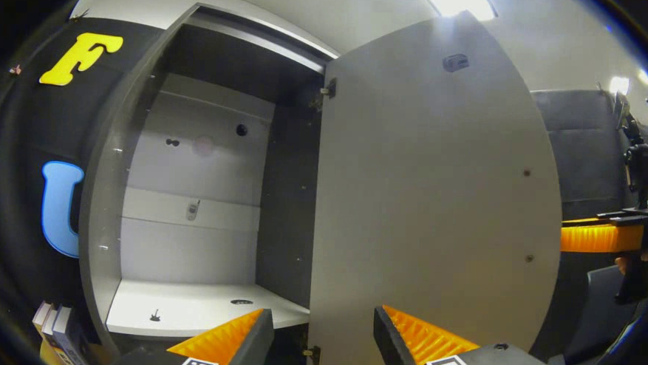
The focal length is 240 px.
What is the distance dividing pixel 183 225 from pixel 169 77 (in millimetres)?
467

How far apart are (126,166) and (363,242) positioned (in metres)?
0.470

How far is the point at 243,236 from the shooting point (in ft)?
1.879

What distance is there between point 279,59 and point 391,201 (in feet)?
1.338

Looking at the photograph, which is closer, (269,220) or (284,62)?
(284,62)

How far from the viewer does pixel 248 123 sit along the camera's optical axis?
0.642 m

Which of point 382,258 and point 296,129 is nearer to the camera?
point 382,258

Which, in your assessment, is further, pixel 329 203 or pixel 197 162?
pixel 197 162

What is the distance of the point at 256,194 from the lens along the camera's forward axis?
621mm

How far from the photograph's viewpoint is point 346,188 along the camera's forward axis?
1.191 ft

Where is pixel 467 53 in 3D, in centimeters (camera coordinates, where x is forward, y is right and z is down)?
(23.2, 19.3, -20.4)

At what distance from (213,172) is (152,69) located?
34.0 centimetres

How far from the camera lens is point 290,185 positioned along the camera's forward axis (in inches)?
20.06

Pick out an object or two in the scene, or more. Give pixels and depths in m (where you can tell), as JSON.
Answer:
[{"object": "grey cabinet", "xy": [101, 225]}, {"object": "white shelf", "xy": [191, 307], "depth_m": 0.315}]

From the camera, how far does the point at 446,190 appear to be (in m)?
0.239

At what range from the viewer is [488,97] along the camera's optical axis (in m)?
0.211

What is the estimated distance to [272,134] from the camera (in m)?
0.663

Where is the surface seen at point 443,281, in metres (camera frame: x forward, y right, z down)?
(0.214, 0.133, 0.121)
